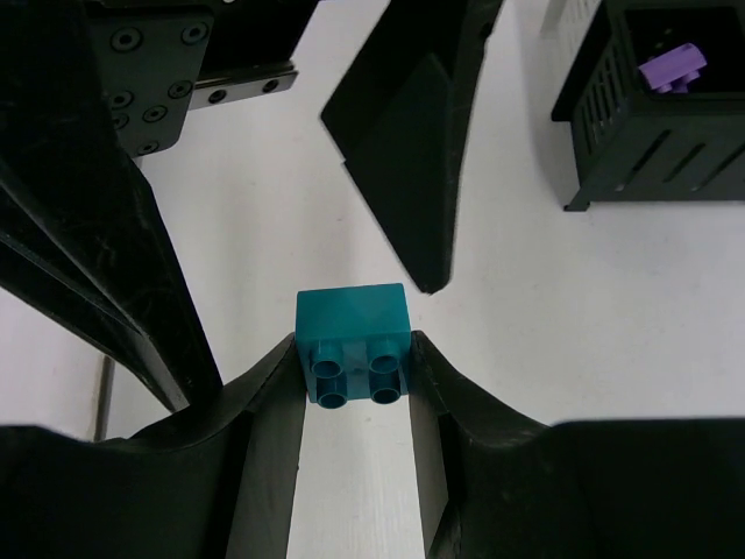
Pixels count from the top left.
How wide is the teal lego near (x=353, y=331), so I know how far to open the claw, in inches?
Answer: 1.2 inches
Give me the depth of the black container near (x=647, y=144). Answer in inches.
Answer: 12.6 inches
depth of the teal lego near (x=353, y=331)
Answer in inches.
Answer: 5.0 inches
